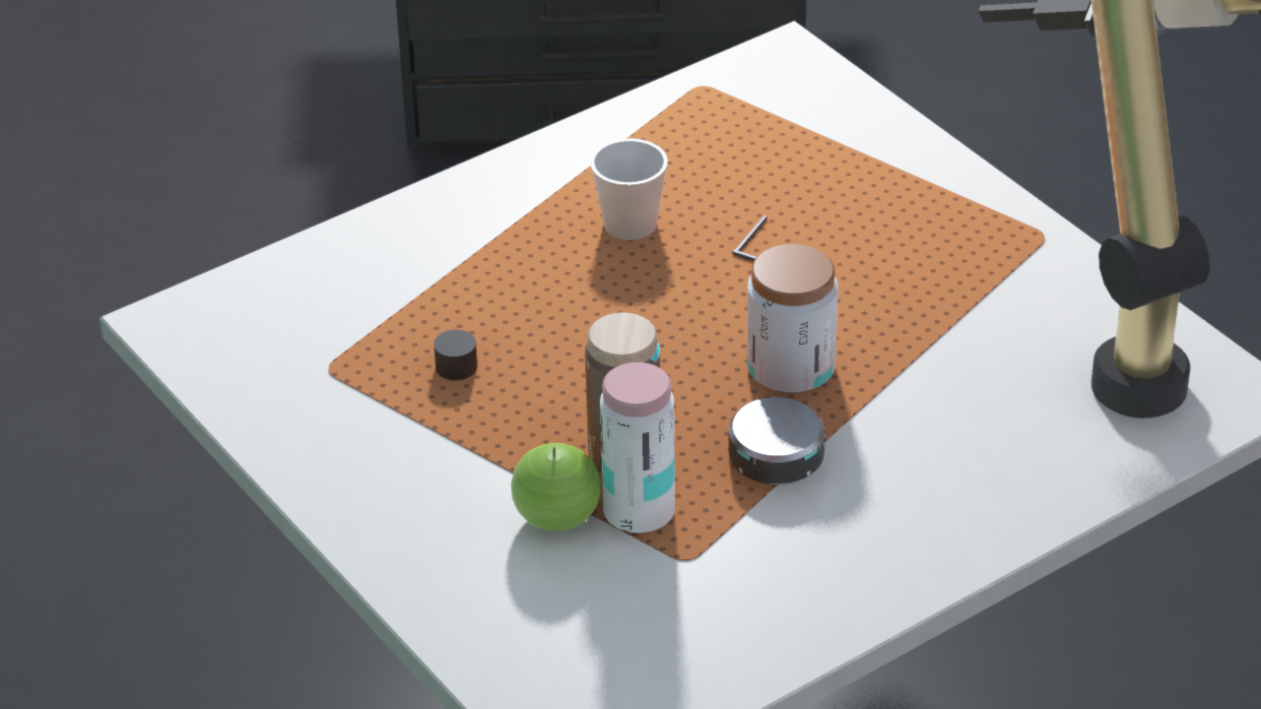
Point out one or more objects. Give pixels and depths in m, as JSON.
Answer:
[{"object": "jar", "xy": [792, 318], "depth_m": 2.738}]

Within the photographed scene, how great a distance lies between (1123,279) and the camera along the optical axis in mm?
2689

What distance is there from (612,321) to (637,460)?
13.6 cm

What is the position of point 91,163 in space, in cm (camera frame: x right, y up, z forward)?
(-72.0, 25.5, 411.2)

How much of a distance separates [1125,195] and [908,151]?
451 millimetres

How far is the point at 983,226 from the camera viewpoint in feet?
9.79

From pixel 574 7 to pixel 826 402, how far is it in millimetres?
1235

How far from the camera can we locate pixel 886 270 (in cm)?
293.6

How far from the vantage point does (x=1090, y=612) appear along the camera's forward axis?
3.44 m

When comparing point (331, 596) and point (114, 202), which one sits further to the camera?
point (114, 202)

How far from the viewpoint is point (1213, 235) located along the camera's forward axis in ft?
12.97

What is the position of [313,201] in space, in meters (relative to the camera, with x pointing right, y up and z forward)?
(-0.416, 0.201, 4.041)

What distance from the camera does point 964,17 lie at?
434.5cm

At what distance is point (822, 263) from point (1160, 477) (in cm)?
35.3

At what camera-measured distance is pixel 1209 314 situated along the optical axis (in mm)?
3831

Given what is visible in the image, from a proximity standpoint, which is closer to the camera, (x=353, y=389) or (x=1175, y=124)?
(x=353, y=389)

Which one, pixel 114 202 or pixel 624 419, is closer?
pixel 624 419

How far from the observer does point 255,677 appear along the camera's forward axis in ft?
11.09
